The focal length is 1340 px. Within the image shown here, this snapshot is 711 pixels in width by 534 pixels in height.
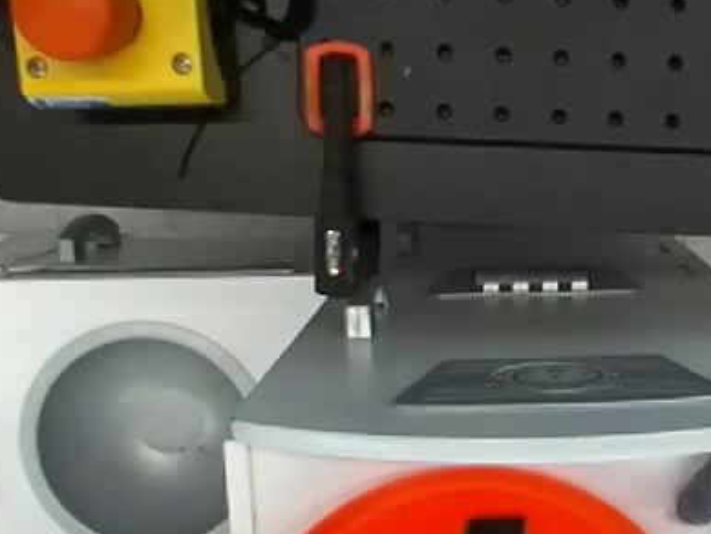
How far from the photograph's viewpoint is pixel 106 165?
636mm

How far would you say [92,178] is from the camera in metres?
0.637

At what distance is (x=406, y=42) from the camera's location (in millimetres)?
604

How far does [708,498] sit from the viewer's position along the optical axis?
0.496 metres

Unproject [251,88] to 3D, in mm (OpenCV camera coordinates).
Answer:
(-42, -77, 624)

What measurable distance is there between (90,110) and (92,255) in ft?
1.468

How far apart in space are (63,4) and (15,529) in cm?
50.1

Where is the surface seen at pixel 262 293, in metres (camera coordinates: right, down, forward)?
(-0.058, 0.018, 0.910)

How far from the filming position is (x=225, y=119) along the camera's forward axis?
2.056 ft

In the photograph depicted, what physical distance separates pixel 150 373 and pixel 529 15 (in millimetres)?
436

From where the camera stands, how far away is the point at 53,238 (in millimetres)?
1184

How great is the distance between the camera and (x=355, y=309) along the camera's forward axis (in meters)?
0.650

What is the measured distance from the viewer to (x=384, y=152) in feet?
2.020

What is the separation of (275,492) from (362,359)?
103mm

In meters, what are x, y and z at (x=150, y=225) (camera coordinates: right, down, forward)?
(-0.170, -0.033, 1.240)

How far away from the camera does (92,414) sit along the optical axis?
945 millimetres
